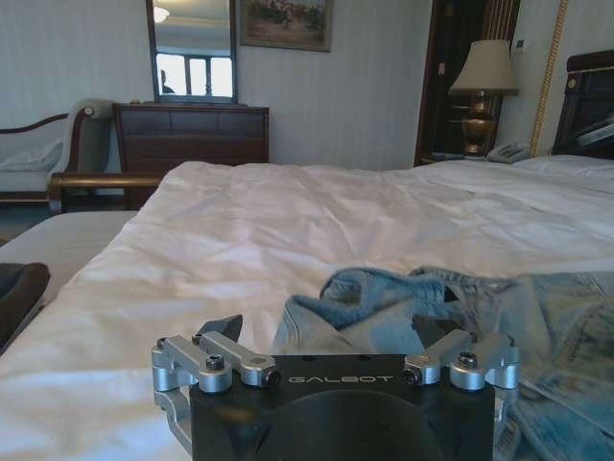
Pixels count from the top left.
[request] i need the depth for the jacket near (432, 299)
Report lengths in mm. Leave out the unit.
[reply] 411
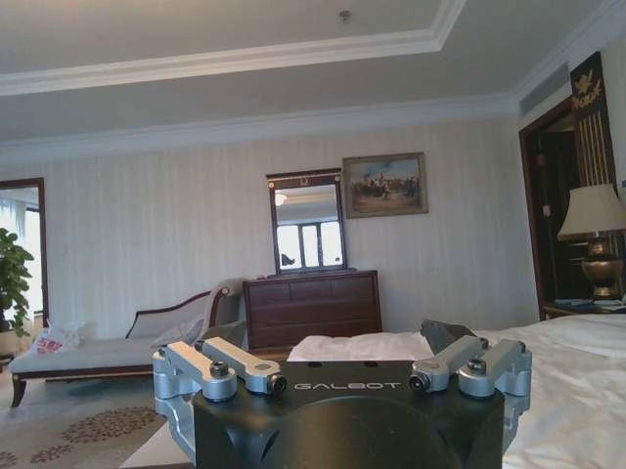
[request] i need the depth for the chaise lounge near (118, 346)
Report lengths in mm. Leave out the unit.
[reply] 3275
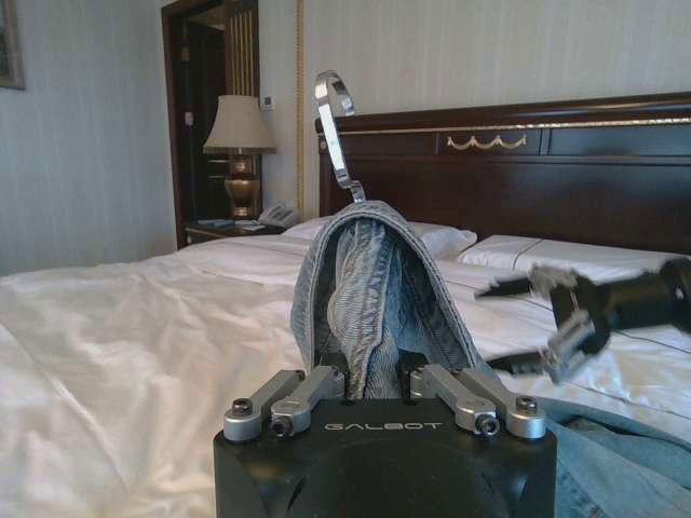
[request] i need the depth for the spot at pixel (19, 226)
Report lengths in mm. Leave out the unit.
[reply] 2811
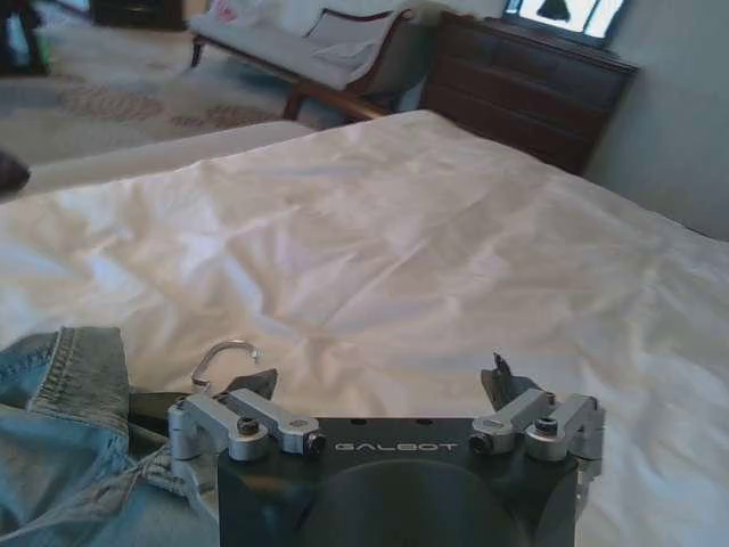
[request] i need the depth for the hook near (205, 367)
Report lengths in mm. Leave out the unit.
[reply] 474
